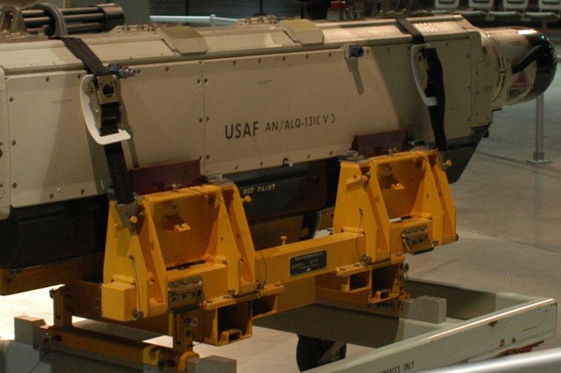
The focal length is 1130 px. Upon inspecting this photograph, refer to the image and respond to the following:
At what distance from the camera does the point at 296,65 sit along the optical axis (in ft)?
14.3

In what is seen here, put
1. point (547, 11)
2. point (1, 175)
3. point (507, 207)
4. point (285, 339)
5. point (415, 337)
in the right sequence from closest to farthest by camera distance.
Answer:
point (1, 175) < point (415, 337) < point (285, 339) < point (507, 207) < point (547, 11)

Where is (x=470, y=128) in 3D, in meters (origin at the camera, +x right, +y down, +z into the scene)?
(0.87, -0.27, 5.15)

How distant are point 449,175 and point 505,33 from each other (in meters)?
0.82

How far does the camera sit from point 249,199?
4.21 meters

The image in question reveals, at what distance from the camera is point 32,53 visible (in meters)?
3.64

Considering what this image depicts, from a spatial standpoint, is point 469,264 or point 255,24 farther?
point 469,264

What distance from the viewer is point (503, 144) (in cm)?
1028

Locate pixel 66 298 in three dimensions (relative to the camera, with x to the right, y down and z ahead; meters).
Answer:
(-0.77, 0.40, 4.05)

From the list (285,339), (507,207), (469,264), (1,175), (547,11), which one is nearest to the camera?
(1,175)

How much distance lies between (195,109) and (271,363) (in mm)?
1556

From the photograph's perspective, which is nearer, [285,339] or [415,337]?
[415,337]

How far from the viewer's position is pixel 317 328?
465 centimetres

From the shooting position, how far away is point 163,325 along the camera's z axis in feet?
12.6

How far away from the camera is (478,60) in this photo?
5.16 m

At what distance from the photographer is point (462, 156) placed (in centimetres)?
518

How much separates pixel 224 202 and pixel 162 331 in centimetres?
49

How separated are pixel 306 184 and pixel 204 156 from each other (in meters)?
0.70

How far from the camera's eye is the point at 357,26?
4.74 m

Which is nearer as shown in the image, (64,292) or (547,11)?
(64,292)

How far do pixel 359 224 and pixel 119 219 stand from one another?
1.14 m

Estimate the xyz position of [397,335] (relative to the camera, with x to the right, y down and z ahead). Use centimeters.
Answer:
(46, 58, 446)

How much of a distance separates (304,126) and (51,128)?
3.77 feet
